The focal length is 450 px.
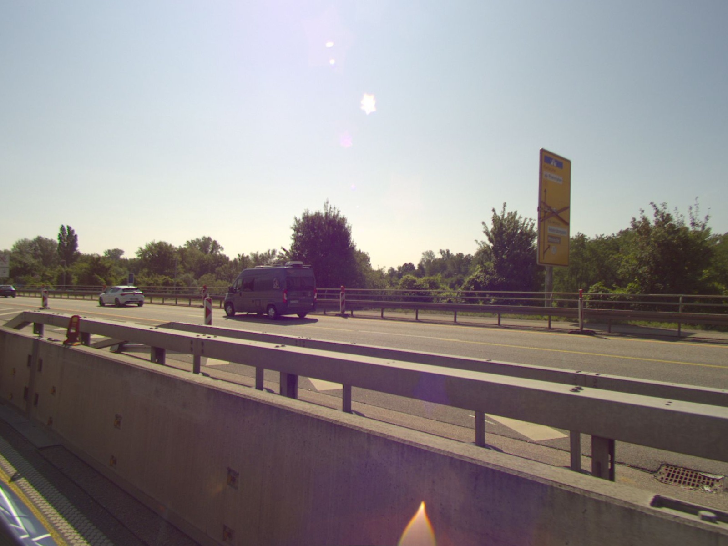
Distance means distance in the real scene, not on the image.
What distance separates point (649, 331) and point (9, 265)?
9207 centimetres

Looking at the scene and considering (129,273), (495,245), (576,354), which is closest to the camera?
(576,354)

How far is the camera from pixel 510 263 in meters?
24.7

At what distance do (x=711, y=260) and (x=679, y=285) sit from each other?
1.62 metres

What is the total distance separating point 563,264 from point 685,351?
33.6 feet

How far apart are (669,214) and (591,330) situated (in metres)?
7.23

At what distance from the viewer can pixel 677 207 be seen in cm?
1899

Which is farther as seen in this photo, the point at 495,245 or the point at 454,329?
the point at 495,245

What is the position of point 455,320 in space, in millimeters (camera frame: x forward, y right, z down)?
(19457, 3930, 1960)

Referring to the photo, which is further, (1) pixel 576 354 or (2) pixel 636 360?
(1) pixel 576 354

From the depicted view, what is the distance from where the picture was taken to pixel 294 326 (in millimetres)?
18754

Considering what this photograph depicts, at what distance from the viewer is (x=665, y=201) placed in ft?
63.4

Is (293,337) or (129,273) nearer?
(293,337)

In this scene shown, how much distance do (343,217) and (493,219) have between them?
11.0 meters

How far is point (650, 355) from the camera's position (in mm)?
10950

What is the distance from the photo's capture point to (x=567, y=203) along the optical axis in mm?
21766

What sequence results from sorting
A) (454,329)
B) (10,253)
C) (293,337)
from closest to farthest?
1. (293,337)
2. (454,329)
3. (10,253)

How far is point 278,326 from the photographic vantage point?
18.8 meters

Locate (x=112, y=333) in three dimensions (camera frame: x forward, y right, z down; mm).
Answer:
(16626, -9205, 2156)

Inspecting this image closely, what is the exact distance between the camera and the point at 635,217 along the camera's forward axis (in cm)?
2040

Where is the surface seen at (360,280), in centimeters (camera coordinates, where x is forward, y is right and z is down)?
(3054, -23, 49)

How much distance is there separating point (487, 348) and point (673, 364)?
4201 mm

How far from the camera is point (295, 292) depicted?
20127 mm
